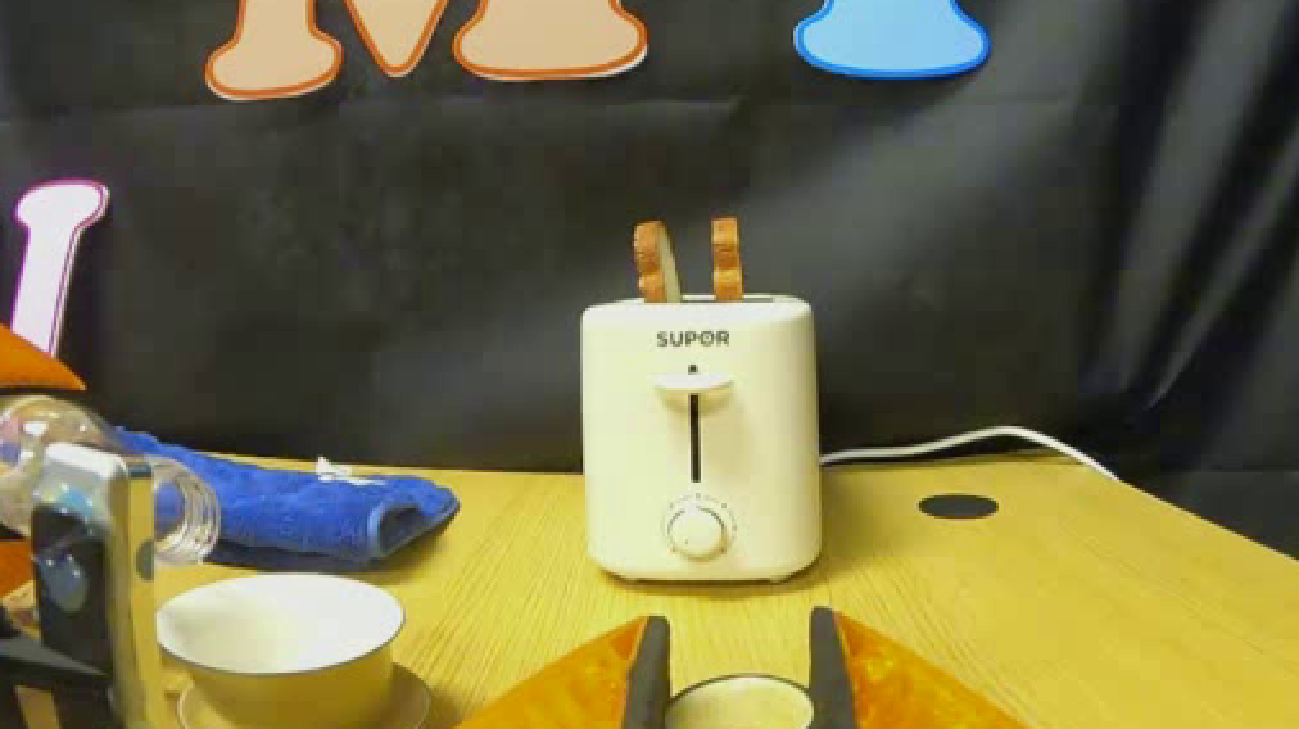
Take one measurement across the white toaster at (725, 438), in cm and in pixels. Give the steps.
Physical size ≈ 12.8 cm
Opposite edges: (584, 442), (818, 437)
Size in the image = sqrt((818 - 584)^2 + (442 - 437)^2) = 234 px
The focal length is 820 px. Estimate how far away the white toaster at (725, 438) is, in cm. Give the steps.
Depth = focal length * physical size / size in the image = 820 * 12.8 / 234 = 44.9 cm
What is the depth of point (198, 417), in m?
0.649
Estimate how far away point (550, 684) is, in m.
0.113
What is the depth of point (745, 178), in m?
0.697
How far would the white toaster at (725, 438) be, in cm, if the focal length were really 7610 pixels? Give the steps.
Depth = focal length * physical size / size in the image = 7610 * 12.8 / 234 = 416.3 cm
